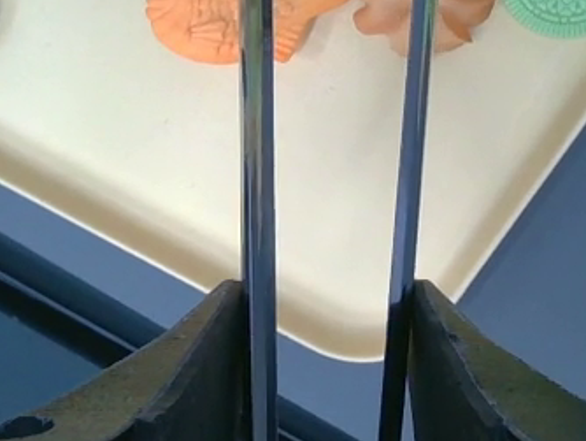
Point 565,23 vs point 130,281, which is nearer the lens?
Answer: point 565,23
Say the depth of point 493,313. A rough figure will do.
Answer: 0.26 m
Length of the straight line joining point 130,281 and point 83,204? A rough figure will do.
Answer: 0.04 m
